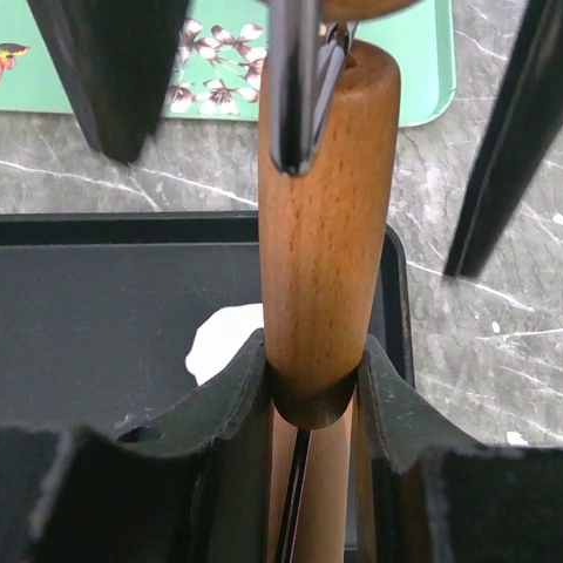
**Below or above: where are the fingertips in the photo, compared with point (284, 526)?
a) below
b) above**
b

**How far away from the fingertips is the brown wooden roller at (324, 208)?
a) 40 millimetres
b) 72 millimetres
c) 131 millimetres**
b

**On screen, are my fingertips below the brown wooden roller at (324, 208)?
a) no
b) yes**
b

